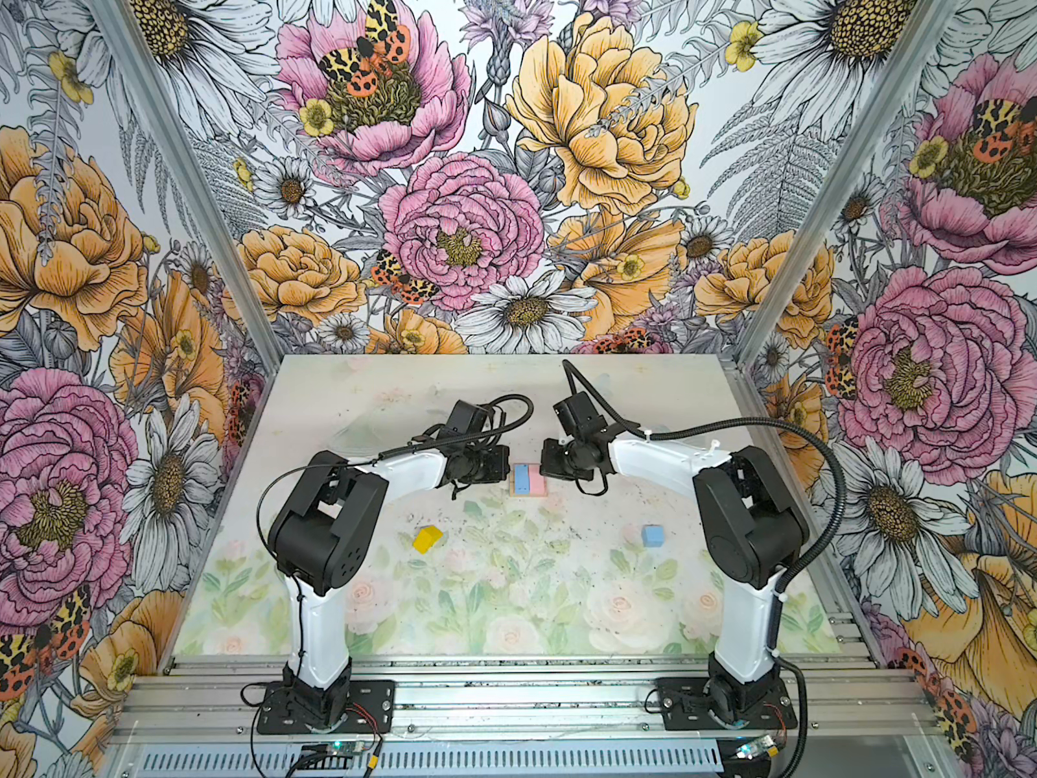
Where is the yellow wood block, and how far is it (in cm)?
(430, 535), 91.9 cm
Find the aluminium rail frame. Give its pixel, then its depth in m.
(489, 698), 0.775 m
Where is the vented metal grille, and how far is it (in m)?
(147, 760), 0.710 m
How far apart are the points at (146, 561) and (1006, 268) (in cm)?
131.9
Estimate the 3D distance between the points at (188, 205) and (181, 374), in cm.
31.2
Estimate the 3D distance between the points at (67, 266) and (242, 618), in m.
0.592
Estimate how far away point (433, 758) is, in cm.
71.6
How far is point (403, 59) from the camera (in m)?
0.782
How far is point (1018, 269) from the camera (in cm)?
63.5
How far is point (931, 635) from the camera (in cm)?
76.4
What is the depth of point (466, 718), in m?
0.746
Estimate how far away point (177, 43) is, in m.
0.756
